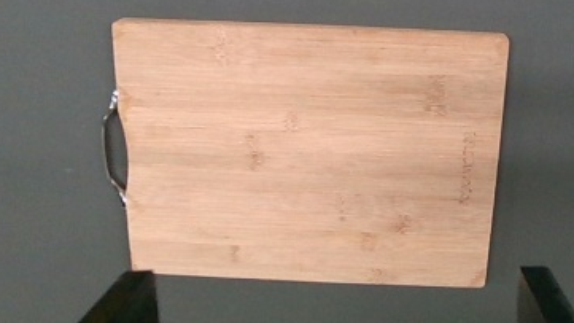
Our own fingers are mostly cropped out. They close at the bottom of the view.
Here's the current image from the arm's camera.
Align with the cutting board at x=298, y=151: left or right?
left
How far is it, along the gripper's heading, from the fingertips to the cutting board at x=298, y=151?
372 mm
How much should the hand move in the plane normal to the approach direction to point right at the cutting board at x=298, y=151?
left: 60 mm, down: 37 mm
